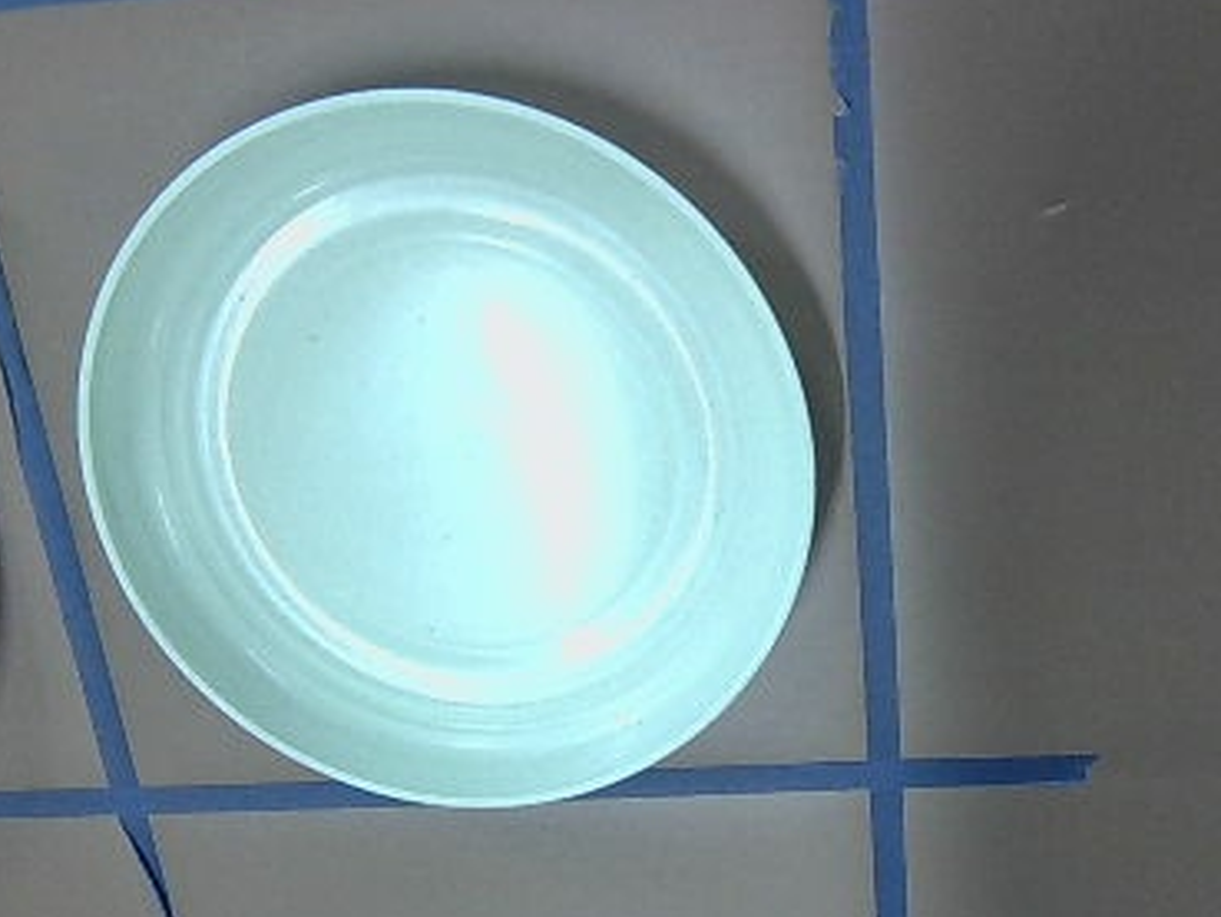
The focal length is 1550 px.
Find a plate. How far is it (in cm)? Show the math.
Location: (448, 435)
Edges: (81, 446), (809, 446)
Size in pixels = 809 - 81 = 728 px
True size: about 19.4 cm
Depth = focal length * true size / size in pixels = 1550 * 19.4 / 728 = 41.3 cm
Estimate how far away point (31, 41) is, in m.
0.398
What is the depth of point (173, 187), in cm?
38.3
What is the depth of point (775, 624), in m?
0.422
